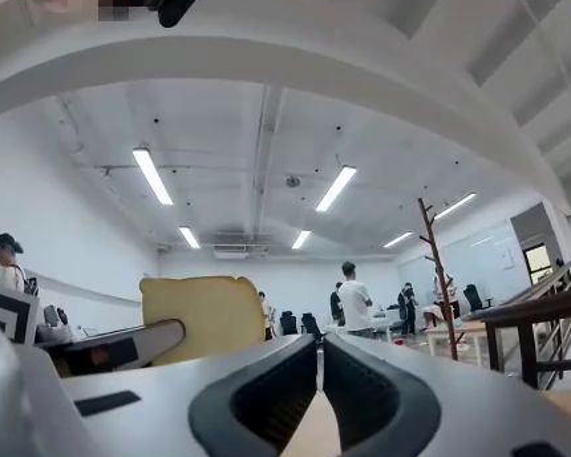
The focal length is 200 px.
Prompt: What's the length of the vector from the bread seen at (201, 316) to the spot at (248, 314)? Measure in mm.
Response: 52 mm

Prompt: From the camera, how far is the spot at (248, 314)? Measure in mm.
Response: 215 mm

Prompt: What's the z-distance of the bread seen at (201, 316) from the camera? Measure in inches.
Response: 7.5 in

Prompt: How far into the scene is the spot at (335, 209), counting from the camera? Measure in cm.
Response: 500.4 cm

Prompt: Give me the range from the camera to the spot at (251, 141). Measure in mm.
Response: 2869 mm

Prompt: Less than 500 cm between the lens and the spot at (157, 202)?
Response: yes

